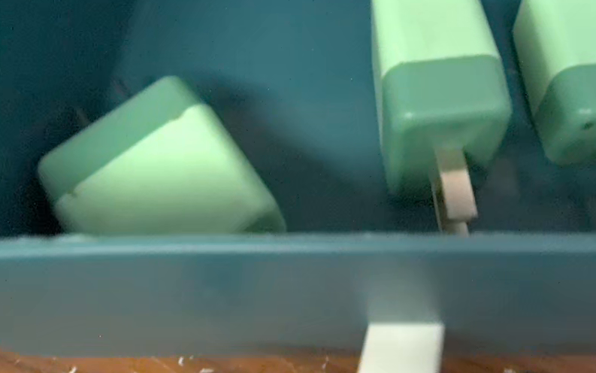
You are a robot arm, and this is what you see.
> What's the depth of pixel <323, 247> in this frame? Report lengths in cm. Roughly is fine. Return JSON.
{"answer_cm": 7}
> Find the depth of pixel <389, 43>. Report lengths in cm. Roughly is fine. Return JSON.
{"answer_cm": 12}
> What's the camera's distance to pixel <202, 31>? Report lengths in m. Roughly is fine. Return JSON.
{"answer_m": 0.16}
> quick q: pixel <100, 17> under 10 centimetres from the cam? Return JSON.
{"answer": false}
